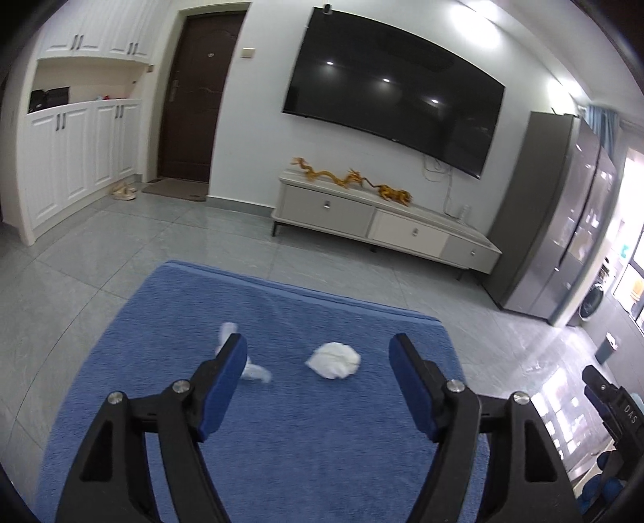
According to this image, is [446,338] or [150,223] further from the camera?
[150,223]

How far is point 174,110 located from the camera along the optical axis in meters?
1.83

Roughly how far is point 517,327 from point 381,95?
1992 millimetres

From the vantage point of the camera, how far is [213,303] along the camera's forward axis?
37.3cm

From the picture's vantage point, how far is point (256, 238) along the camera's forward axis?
1.58 meters

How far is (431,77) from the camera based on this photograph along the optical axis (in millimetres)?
1183

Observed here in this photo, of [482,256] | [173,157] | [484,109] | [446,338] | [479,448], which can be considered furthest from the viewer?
[173,157]

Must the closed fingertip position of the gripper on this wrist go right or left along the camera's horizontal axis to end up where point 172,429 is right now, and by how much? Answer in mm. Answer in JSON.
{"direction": "left", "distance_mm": 41}

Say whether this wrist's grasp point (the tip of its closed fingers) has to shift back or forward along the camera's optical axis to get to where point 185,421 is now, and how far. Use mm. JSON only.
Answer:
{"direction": "back", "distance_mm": 75}

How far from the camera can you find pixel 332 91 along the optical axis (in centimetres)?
130.0

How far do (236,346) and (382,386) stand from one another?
291 mm

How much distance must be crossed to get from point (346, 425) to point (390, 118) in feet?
5.64

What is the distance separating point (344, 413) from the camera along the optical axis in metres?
0.28

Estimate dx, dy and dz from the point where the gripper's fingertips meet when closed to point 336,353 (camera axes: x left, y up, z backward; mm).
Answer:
(-25, -77, -196)

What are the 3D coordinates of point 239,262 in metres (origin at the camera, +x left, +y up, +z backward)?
(0.437, 0.051, -1.317)

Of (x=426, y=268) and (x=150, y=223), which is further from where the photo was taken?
(x=426, y=268)

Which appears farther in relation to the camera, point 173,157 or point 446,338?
point 173,157

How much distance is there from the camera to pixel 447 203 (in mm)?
1755

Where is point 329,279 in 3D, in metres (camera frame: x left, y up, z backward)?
(-0.061, -0.047, -1.386)

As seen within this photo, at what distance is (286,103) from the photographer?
4.415 ft

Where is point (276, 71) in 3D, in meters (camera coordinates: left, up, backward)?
(0.286, 1.370, -1.261)

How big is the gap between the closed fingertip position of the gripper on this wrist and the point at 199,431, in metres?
0.08

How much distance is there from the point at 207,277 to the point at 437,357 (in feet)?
1.46

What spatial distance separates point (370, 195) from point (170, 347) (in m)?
1.54

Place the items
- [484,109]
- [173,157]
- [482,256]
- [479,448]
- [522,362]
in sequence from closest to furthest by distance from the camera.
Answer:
[479,448] → [522,362] → [484,109] → [482,256] → [173,157]

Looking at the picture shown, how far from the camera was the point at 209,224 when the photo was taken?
1585 millimetres

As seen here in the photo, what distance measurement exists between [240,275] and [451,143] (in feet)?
5.80
